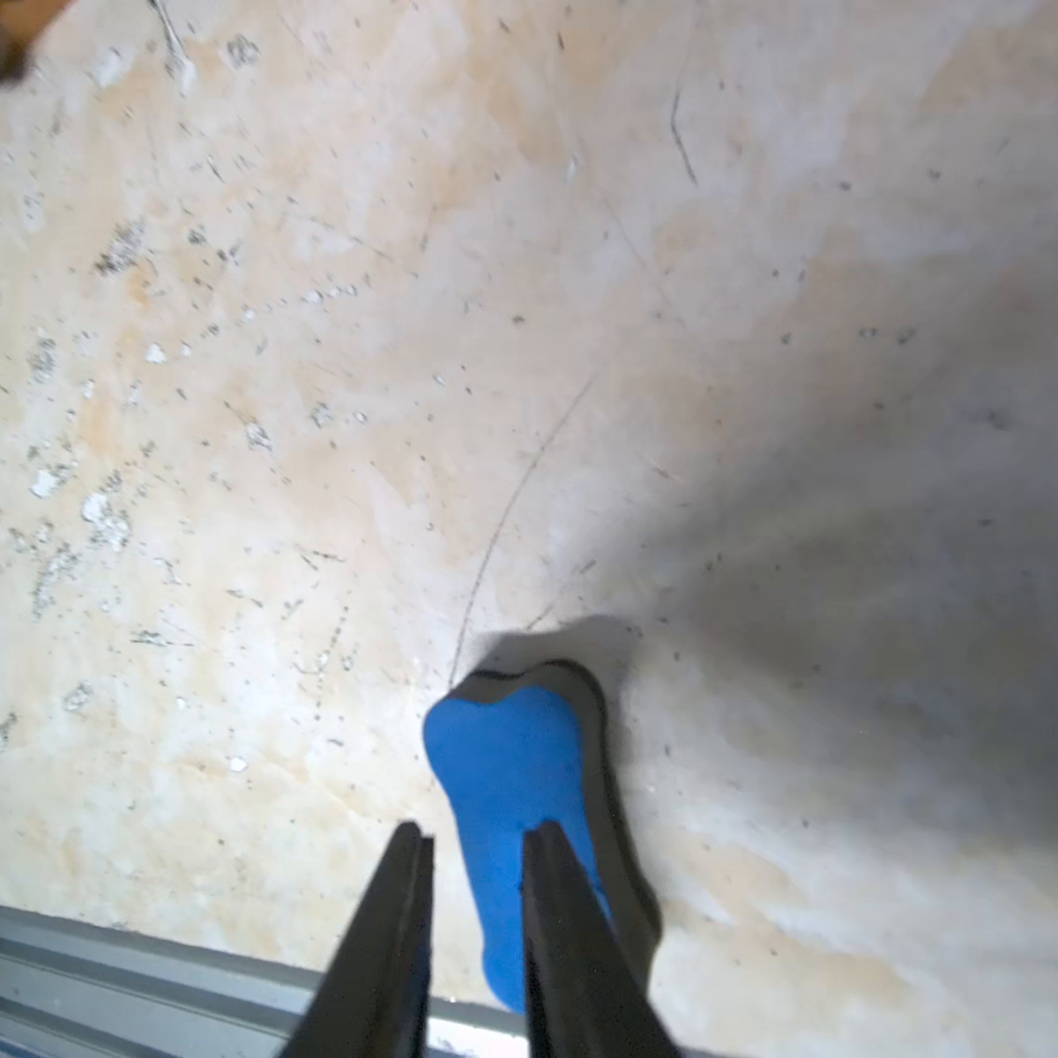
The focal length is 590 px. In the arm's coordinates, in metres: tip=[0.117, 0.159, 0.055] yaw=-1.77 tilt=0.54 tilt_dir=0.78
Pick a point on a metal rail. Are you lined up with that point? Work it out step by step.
Metal rail: at (137, 963)
Where the gripper would land: (526, 754)
Error right in the picture ~ -0.165 m
Error up in the picture ~ -0.136 m
Picture right, in the arm's axes = (cos(yaw), sin(yaw)) = (cos(-1.77), sin(-1.77)) = (-0.198, -0.980)
Picture up, in the arm's axes = (-sin(yaw), cos(yaw)) = (0.980, -0.198)
Move = error right * picture right + error up * picture up = -0.165 * (-0.198, -0.980) + (-0.136) * (0.980, -0.198) = (-0.101, 0.189) m
Goal = tip + move = (0.117, 0.159) + (-0.101, 0.189) = (0.016, 0.348) m
Distance to move = sqrt((-0.101)**2 + 0.189**2) = 0.214 m
Lined up (within 0.02 m)? 0.214 >= 0.02, so no
